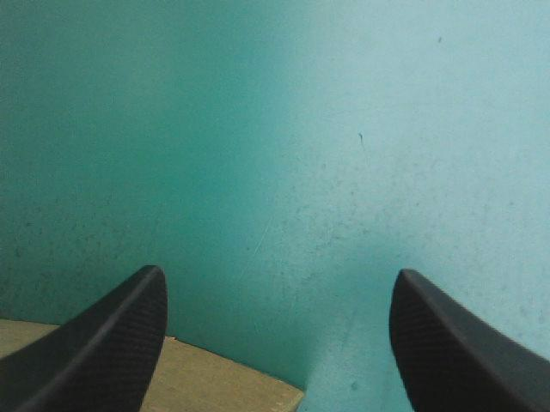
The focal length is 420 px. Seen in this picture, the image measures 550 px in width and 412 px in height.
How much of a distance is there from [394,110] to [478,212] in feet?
0.296

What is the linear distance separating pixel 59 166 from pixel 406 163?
28.7 centimetres

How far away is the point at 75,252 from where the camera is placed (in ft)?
1.160

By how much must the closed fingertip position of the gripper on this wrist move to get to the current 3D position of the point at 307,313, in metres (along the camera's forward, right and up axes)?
(0.178, 0.022, -0.058)

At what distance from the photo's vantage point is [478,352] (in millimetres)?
79

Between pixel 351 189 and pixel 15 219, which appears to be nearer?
pixel 351 189

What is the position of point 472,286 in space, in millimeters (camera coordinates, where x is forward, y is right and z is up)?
(278, 129, -65)

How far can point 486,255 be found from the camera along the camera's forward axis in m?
0.278

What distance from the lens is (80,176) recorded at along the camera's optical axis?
36.4 centimetres

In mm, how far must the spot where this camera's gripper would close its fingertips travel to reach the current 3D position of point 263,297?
194

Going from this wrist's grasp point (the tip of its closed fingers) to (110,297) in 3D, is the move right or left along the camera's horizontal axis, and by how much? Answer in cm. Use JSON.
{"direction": "left", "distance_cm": 3.9}

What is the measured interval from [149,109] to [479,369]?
1.080 feet

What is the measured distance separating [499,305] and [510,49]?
17.2 cm

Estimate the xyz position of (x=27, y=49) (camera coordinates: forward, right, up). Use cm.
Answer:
(39.7, -22.8, 12.7)

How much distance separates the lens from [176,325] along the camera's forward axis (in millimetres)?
323

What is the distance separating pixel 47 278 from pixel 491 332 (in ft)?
1.176

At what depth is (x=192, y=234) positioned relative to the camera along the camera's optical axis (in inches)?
13.03

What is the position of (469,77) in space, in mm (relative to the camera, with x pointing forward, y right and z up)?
(298, 136, 76)

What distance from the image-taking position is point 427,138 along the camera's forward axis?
11.76 inches

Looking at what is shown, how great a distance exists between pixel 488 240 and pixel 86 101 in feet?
1.103

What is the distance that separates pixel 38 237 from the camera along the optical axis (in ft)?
1.195

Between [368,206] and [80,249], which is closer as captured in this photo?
[368,206]

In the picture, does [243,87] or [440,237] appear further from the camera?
[243,87]

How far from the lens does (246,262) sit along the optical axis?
31.7 cm

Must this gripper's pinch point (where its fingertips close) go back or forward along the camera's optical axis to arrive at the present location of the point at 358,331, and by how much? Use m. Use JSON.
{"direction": "forward", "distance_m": 0.168}
